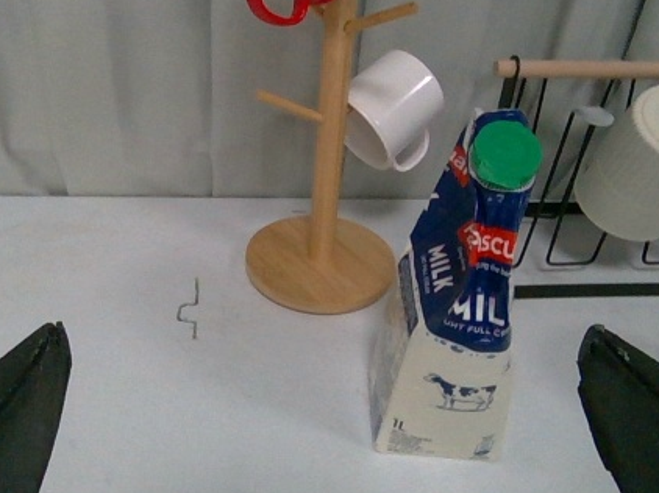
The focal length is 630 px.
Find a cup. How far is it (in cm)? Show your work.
Position in the image: (397, 95)
Edges: (371, 166), (411, 55)
Apparent size = √((411 - 371)² + (166 - 55)²) = 118 px
True size ≈ 9.2 cm
Distance from the camera = focal length × true size / apparent size = 630 × 9.2 / 118 = 49.1 cm
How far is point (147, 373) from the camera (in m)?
0.431
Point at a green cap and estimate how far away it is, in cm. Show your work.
Position in the image: (503, 148)
Edges: (474, 143), (539, 165)
Apparent size = √((539 - 474)² + (165 - 143)²) = 69 px
True size ≈ 2.9 cm
Distance from the camera = focal length × true size / apparent size = 630 × 2.9 / 69 = 26.5 cm
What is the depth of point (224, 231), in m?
0.581
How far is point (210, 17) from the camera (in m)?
0.508
